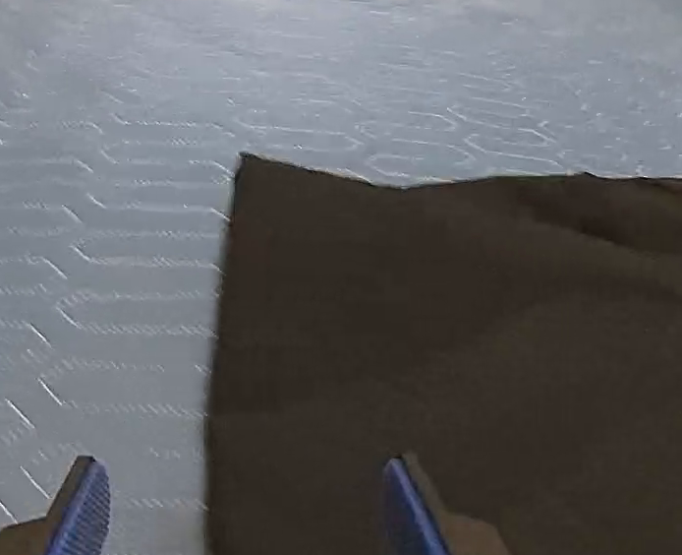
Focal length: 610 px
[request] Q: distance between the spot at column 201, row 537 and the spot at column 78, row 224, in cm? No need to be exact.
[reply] about 14 cm
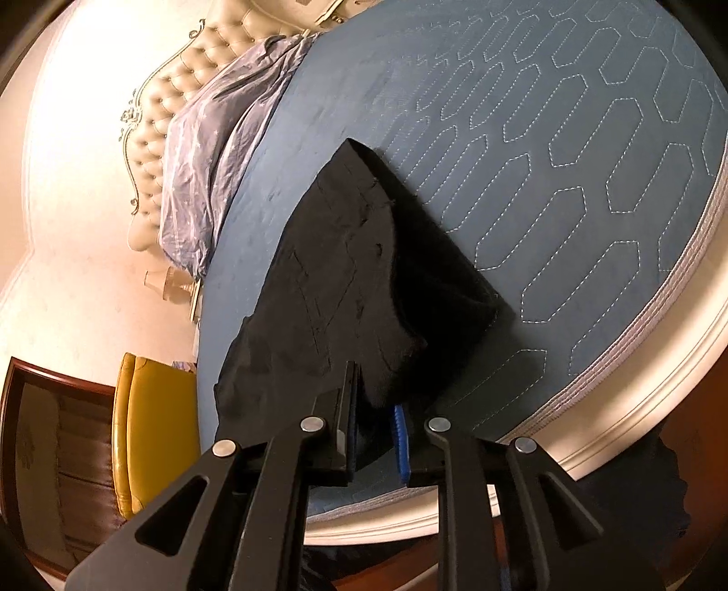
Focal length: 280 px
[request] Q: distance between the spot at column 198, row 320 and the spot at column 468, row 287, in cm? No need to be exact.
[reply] about 252 cm
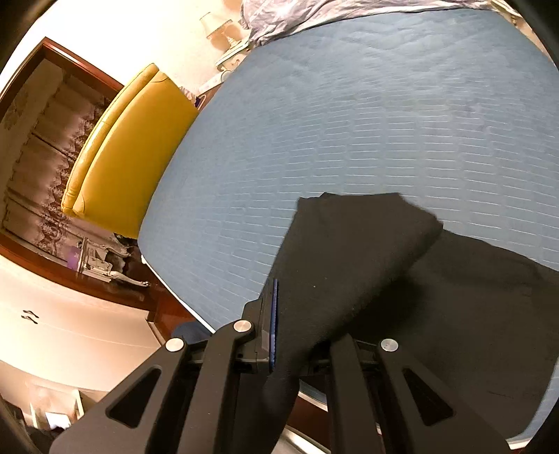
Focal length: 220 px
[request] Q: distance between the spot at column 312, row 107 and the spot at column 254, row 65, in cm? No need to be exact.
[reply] about 77 cm
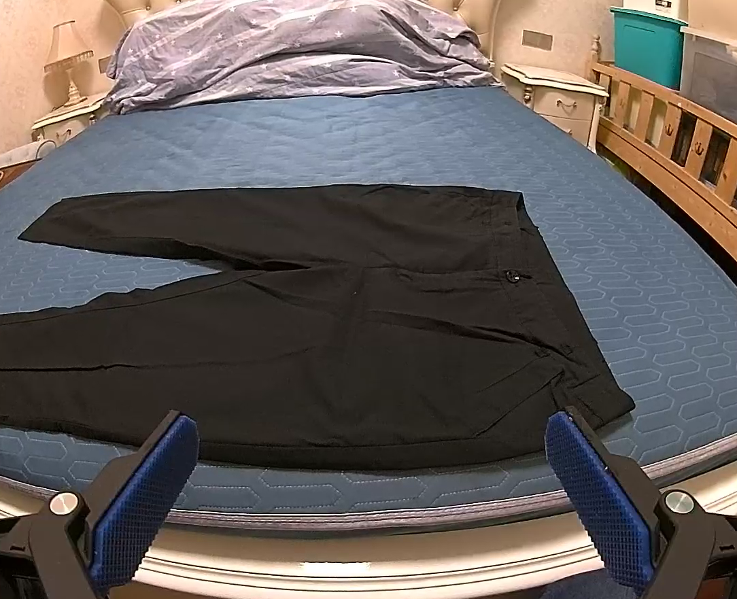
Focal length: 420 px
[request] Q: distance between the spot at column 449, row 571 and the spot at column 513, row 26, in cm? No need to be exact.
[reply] about 228 cm
